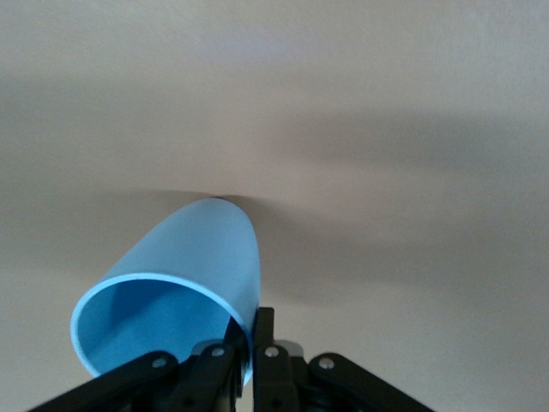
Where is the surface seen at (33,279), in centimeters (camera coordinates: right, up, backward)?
(-20.3, -6.0, -27.4)

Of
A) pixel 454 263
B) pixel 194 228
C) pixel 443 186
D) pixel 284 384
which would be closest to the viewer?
pixel 284 384

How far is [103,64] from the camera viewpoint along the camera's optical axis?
20.3 cm

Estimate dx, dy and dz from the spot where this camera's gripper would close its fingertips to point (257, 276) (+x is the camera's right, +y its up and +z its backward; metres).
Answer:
(0.001, 0.022, -0.017)

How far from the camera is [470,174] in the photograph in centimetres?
22.1

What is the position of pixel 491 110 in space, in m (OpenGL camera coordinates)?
(0.133, 0.060, -0.204)

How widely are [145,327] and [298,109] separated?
0.512ft

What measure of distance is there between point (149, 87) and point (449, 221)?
0.729 ft

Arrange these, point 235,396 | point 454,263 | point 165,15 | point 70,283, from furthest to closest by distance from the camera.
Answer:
point 70,283 → point 454,263 → point 165,15 → point 235,396

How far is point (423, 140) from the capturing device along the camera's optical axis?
21.3 centimetres

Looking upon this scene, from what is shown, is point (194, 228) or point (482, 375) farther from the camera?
point (482, 375)

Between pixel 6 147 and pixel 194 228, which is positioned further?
pixel 6 147

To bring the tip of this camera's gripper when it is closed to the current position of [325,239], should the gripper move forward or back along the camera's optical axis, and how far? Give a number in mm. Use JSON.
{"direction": "forward", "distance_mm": 83}

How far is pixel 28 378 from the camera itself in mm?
326

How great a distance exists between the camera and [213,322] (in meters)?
0.198

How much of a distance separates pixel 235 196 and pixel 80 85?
12.1 centimetres

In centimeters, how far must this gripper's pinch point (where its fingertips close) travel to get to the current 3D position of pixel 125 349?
6.6

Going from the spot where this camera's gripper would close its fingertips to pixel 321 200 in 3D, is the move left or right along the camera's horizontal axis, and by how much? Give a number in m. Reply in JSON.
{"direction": "right", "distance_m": 0.042}

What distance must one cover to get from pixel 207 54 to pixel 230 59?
1.4cm

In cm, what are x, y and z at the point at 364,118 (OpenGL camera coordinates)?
(5.5, 5.6, -20.9)

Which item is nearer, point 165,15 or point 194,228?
point 194,228

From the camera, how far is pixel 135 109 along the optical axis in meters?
0.213

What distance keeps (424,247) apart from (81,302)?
0.720ft

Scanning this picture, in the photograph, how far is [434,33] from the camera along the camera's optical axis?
0.188 m

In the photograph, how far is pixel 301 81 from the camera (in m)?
0.202

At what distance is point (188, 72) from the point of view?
20.3cm

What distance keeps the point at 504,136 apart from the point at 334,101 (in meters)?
0.112
